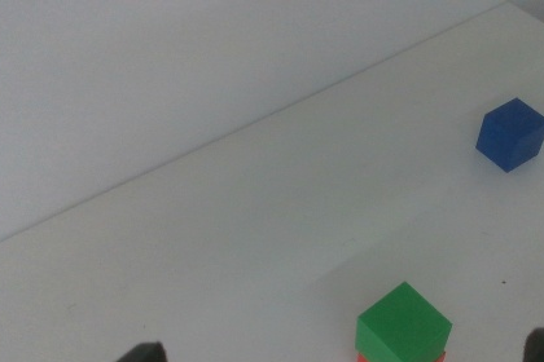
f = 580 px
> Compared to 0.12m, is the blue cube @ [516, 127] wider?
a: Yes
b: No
b
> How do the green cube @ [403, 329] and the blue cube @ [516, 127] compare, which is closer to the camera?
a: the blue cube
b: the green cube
b
